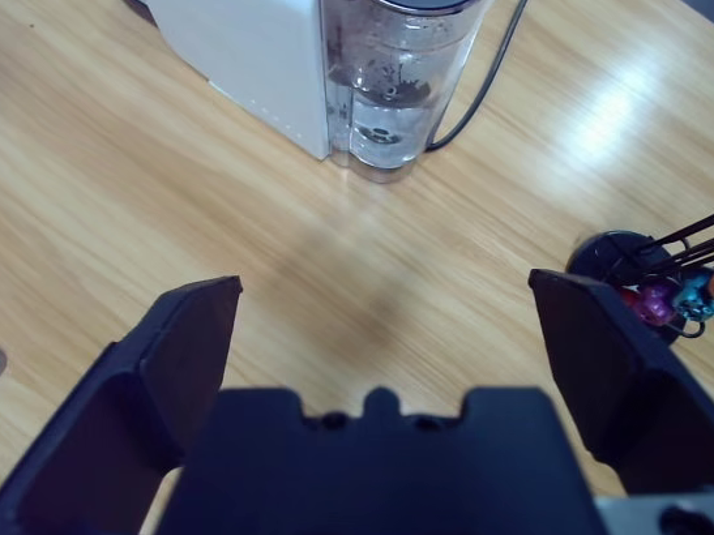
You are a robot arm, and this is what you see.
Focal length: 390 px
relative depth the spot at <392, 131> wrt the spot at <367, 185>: -6.6 centimetres
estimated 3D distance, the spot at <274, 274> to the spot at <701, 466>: 29.3 centimetres
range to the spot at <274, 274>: 32.1 centimetres
